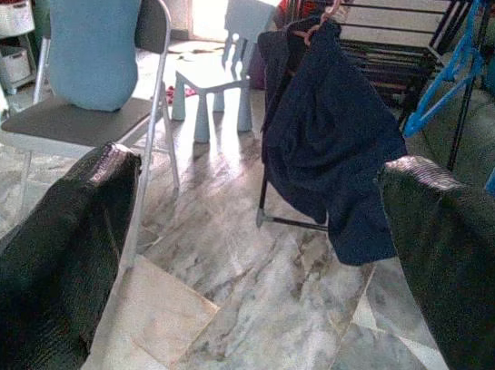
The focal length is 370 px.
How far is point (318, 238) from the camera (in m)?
1.19
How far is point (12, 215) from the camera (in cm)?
121.8
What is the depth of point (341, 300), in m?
0.99
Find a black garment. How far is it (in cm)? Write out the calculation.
Position in the image: (331, 133)
Edges: (328, 23), (339, 258)
Size in the image = √((339 - 328)² + (258 - 23)²) = 235 px
Real size ≈ 39.5 cm
Distance = focal length × real size / size in the image = 370 × 39.5 / 235 = 62.2 cm
